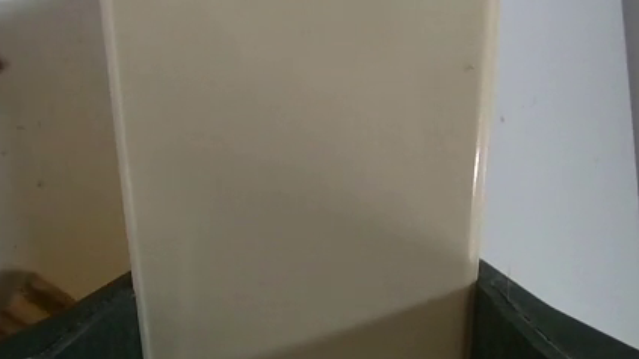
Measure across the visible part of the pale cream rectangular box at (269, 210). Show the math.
True size ≈ 6.4 cm
Edge pixels: (126, 210), (479, 210)
Size in pixels = 479 − 126 = 353 px
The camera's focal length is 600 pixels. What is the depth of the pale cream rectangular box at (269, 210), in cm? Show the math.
Distance from the camera = focal length × true size ÷ size in pixels = 600 × 6.4 ÷ 353 = 10.9 cm
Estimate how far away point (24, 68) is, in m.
0.171
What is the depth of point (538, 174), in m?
0.365
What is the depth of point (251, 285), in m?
0.110
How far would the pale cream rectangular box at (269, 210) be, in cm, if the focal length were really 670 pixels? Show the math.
Distance from the camera = focal length × true size ÷ size in pixels = 670 × 6.4 ÷ 353 = 12.1 cm
